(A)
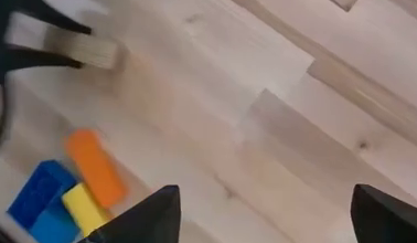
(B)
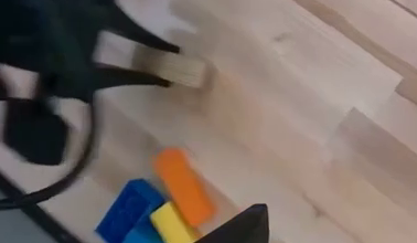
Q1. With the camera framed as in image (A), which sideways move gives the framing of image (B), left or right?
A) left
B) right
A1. A

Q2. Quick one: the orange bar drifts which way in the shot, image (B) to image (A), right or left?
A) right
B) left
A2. B

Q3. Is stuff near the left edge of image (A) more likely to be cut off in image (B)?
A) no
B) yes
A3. A

